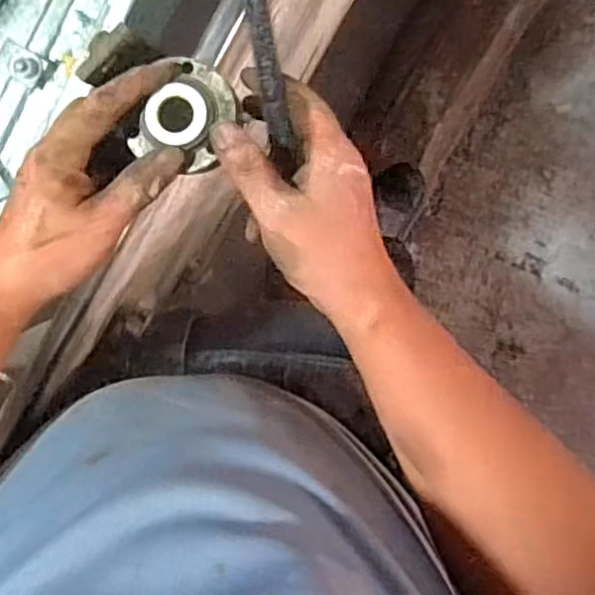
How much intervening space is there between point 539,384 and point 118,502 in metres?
1.121

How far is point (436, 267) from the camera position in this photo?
1257 millimetres

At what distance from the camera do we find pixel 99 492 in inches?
11.78

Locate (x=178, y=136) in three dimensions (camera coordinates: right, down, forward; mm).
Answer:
(-68, -91, 364)

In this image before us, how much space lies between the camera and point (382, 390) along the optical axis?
14.56 inches

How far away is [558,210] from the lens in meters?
1.246

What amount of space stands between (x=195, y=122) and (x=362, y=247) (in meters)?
0.115

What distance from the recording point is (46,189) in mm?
342

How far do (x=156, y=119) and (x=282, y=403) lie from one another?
176 millimetres

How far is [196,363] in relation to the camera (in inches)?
20.17

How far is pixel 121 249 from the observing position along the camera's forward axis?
0.443 m

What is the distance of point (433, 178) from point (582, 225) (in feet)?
0.903

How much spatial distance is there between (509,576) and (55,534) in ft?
0.668

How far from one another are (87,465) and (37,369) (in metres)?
0.148

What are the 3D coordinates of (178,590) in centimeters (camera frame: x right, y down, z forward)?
(-4.6, 10.7, 26.6)

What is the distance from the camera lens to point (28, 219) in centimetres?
33.9

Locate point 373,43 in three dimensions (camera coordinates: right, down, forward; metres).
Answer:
(0.124, -0.421, 1.075)

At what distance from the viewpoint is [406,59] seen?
1085mm
